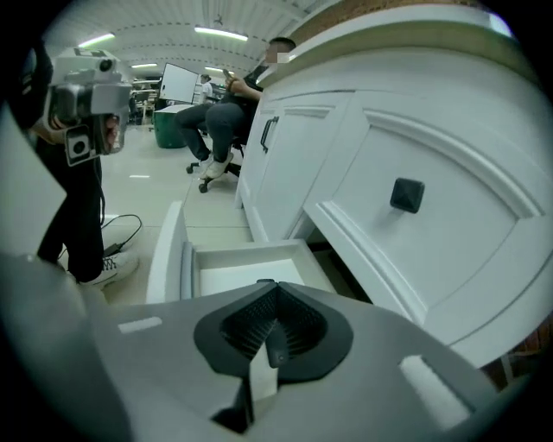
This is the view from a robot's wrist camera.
> Please tell me the depth of point (220, 183) as seen from the camera. Round it.
44 inches.
> Am I right that point (210, 238) is closer to the camera than point (161, 182), or not? Answer yes or no.
Yes.
> Report the depth value at point (282, 217). Round it.
13 inches.
> Where along the depth axis is point (352, 166), counting from the camera? Round it.
6 inches.
> What's the distance from my viewpoint to point (247, 191)? Round it.
25 inches.
> What depth would a depth sensor at the camera report for point (209, 293)? Round it.
8 inches.
